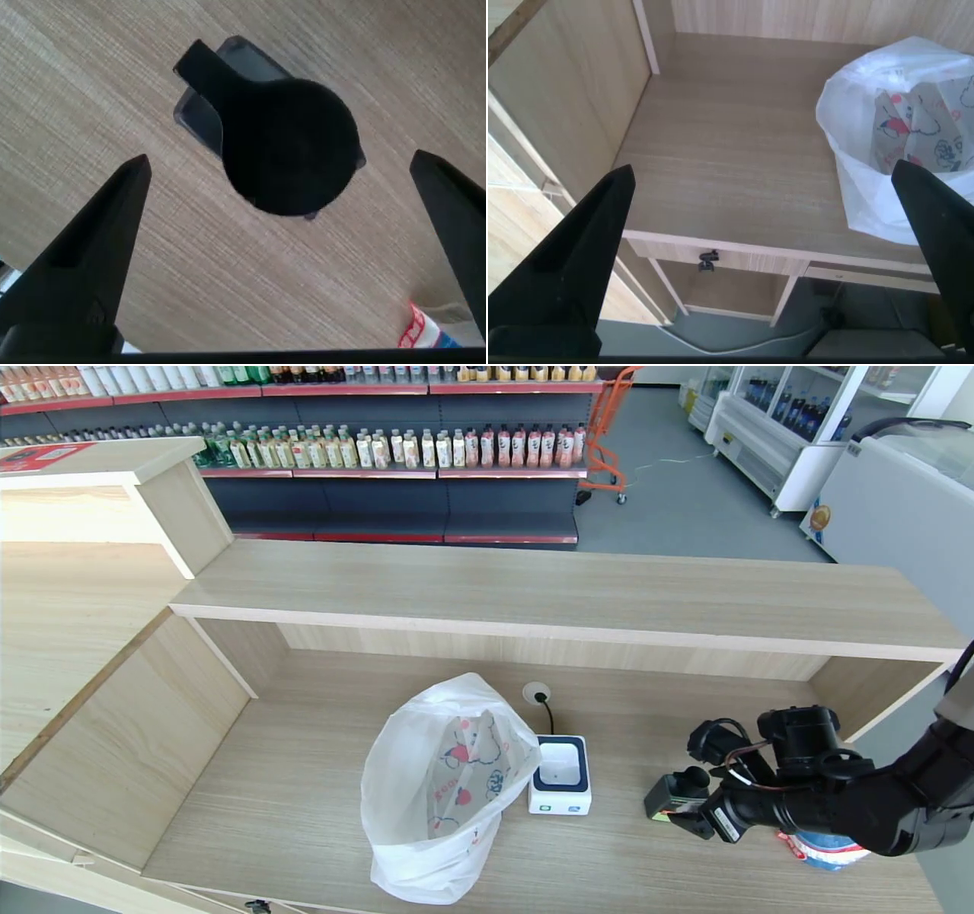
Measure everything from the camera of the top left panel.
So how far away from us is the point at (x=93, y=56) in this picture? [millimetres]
Approx. 187 millimeters
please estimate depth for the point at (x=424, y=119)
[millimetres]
Approx. 201 millimeters
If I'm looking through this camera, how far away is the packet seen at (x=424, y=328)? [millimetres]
Approx. 239 millimeters
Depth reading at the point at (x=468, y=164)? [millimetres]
Approx. 209 millimeters
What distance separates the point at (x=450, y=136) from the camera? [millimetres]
Approx. 204 millimeters
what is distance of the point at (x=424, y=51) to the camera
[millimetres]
Approx. 193 millimeters
